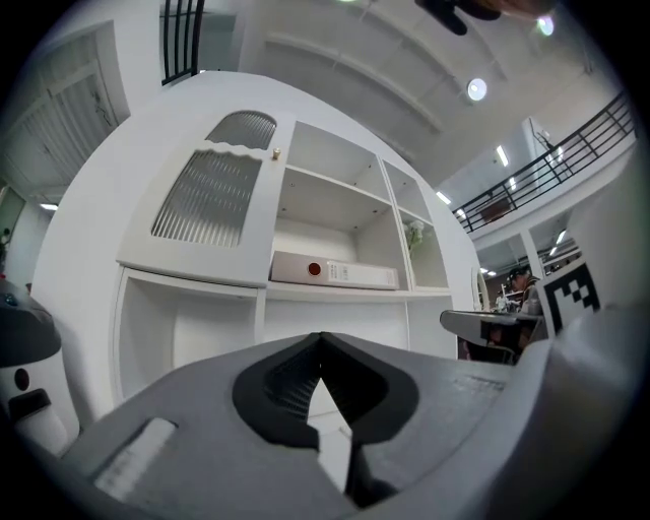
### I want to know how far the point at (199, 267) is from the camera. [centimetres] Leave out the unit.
21.5

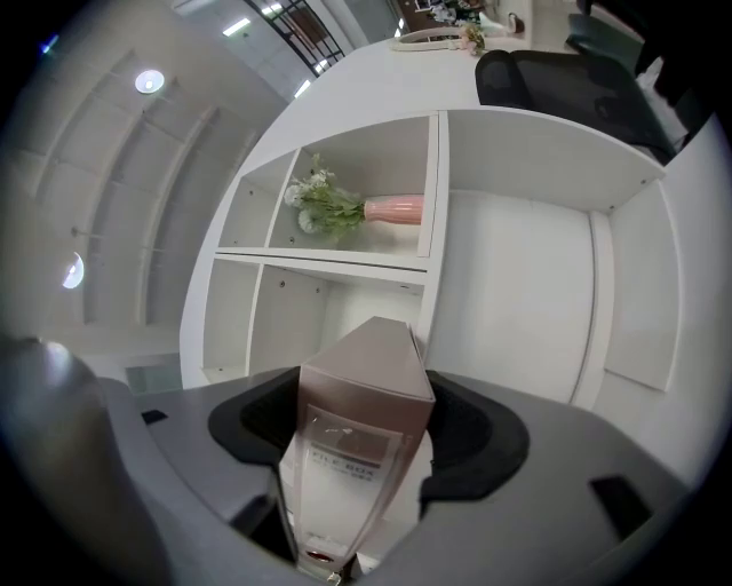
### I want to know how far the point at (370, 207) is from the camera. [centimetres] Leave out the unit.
33.2

